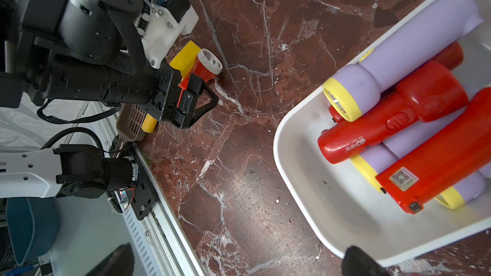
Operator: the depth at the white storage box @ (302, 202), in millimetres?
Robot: 230mm
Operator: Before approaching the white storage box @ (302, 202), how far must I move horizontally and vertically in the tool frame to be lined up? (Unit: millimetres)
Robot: 71mm right / 78mm down
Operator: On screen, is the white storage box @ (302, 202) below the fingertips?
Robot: no
